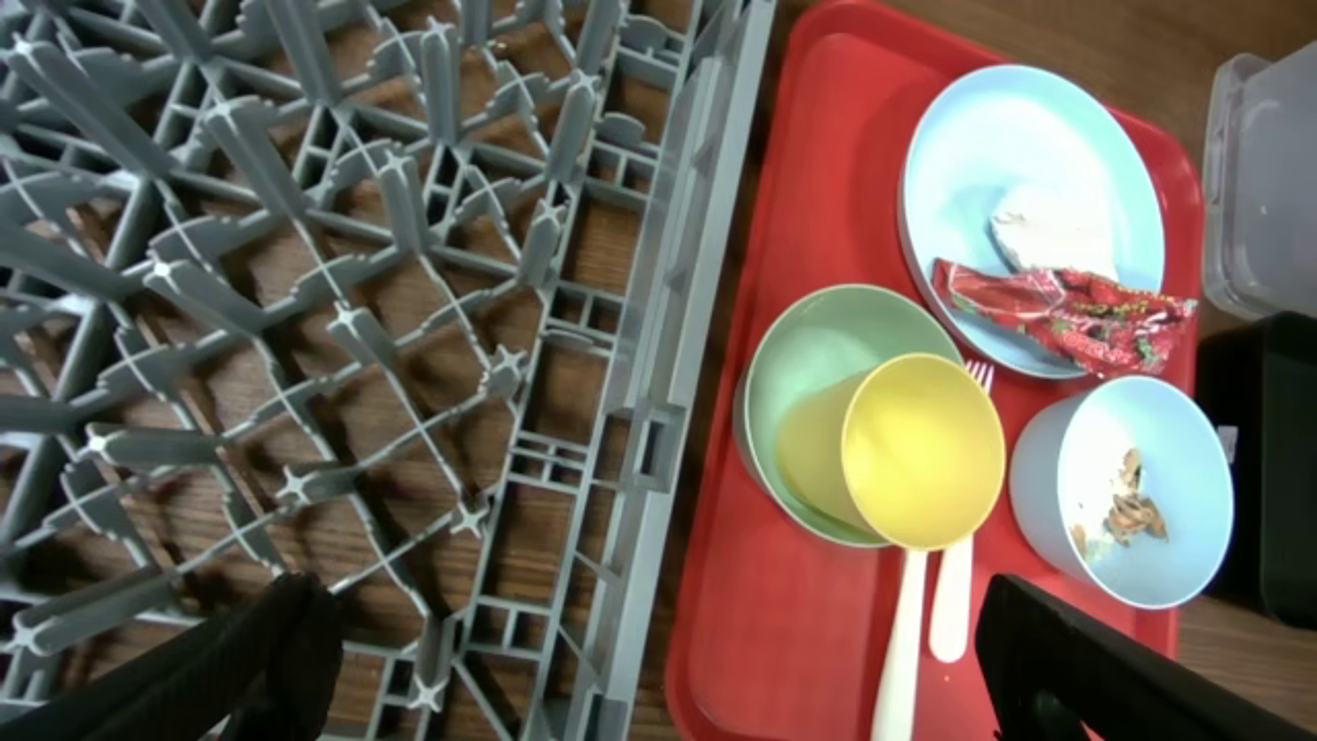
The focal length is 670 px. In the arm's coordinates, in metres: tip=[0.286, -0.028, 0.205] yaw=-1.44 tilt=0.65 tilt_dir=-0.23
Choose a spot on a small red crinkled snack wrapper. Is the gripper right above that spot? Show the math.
Small red crinkled snack wrapper: at (1108, 326)
Going straight down, the gripper lands at: (530, 514)
Offset right in the picture ≈ 0.306 m
Offset up in the picture ≈ 0.101 m
Picture right, in the arm's axes = (cos(yaw), sin(yaw)) = (cos(-1.44), sin(-1.44)) = (0.130, -0.991)
Picture up, in the arm's axes = (-sin(yaw), cos(yaw)) = (0.991, 0.130)
Move = offset right × picture right + offset up × picture up = 0.306 × (0.130, -0.991) + 0.101 × (0.991, 0.130) = (0.140, -0.290) m
New position = tip + move = (0.286, -0.028) + (0.140, -0.290) = (0.426, -0.318) m
Distance to move = √(0.140² + (-0.290)²) = 0.322 m
Lined up (within 0.02 m)? 0.322 ≥ 0.02, so no
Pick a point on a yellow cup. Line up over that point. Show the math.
Yellow cup: at (890, 441)
Going straight down, the gripper lands at: (530, 514)
Offset right in the picture ≈ 0.167 m
Offset up in the picture ≈ 0.036 m
Picture right, in the arm's axes = (cos(yaw), sin(yaw)) = (cos(-1.44), sin(-1.44)) = (0.130, -0.991)
Picture up, in the arm's axes = (-sin(yaw), cos(yaw)) = (0.991, 0.130)
Move = offset right × picture right + offset up × picture up = 0.167 × (0.130, -0.991) + 0.036 × (0.991, 0.130) = (0.057, -0.161) m
New position = tip + move = (0.286, -0.028) + (0.057, -0.161) = (0.343, -0.189) m
Distance to move = √(0.057² + (-0.161)²) = 0.171 m
Lined up before the move (within 0.02 m)? 0.171 ≥ 0.02, so no
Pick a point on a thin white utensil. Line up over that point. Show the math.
Thin white utensil: at (949, 624)
Going straight down, the gripper lands at: (530, 514)
Offset right in the picture ≈ 0.217 m
Offset up in the picture ≈ -0.058 m
Picture right, in the arm's axes = (cos(yaw), sin(yaw)) = (cos(-1.44), sin(-1.44)) = (0.130, -0.991)
Picture up, in the arm's axes = (-sin(yaw), cos(yaw)) = (0.991, 0.130)
Move = offset right × picture right + offset up × picture up = 0.217 × (0.130, -0.991) + (-0.058) × (0.991, 0.130) = (-0.029, -0.223) m
New position = tip + move = (0.286, -0.028) + (-0.029, -0.223) = (0.257, -0.251) m
Distance to move = √((-0.029)² + (-0.223)²) = 0.225 m
Lined up before the move (within 0.02 m)? 0.225 ≥ 0.02, so no
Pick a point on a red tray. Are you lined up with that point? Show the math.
Red tray: at (789, 595)
Going straight down, the gripper lands at: (530, 514)
Offset right in the picture ≈ 0.130 m
Offset up in the picture ≈ -0.041 m
Picture right, in the arm's axes = (cos(yaw), sin(yaw)) = (cos(-1.44), sin(-1.44)) = (0.130, -0.991)
Picture up, in the arm's axes = (-sin(yaw), cos(yaw)) = (0.991, 0.130)
Move = offset right × picture right + offset up × picture up = 0.130 × (0.130, -0.991) + (-0.041) × (0.991, 0.130) = (-0.024, -0.134) m
New position = tip + move = (0.286, -0.028) + (-0.024, -0.134) = (0.262, -0.162) m
Distance to move = √((-0.024)² + (-0.134)²) = 0.136 m
Lined up (within 0.02 m)? 0.136 ≥ 0.02, so no
